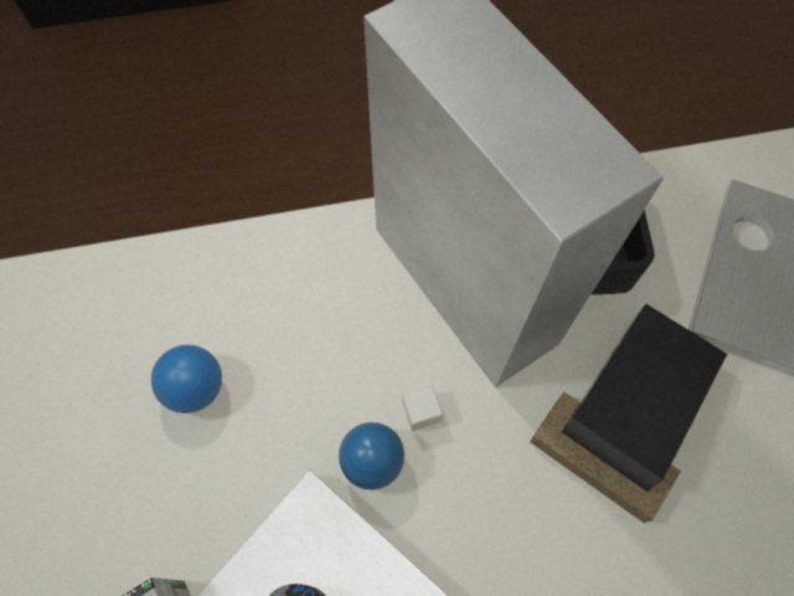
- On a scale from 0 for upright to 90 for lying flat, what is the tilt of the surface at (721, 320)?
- approximately 90°
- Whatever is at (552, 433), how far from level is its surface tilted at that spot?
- approximately 0°
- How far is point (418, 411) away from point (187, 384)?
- approximately 139 mm
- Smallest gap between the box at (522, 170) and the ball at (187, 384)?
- approximately 141 mm
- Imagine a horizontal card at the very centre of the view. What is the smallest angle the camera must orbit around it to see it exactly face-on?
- approximately 24°
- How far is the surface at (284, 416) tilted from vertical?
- approximately 90°
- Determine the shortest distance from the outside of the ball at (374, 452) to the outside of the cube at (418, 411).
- approximately 11 mm
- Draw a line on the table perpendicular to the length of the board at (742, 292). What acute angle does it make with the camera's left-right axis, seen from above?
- approximately 23°
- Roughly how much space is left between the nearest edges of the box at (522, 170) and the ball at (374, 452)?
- approximately 72 mm
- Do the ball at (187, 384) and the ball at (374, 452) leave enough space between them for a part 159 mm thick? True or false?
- false
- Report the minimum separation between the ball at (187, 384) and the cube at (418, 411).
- approximately 113 mm
